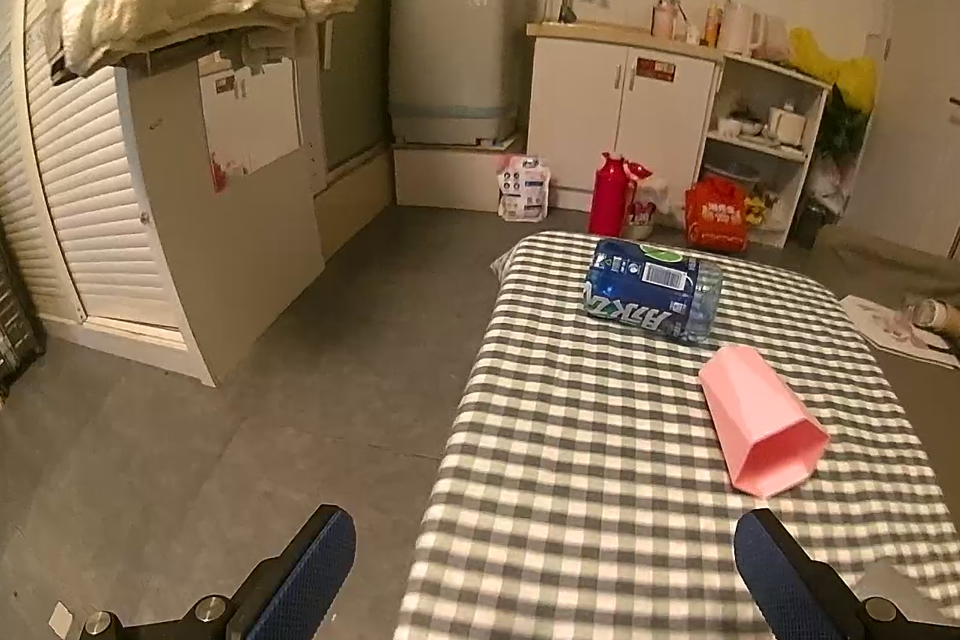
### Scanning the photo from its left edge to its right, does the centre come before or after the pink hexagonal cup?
before

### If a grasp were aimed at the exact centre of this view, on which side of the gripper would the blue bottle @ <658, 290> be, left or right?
right

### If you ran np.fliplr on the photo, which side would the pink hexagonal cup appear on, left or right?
left

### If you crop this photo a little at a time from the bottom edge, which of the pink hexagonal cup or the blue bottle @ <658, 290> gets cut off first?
the pink hexagonal cup

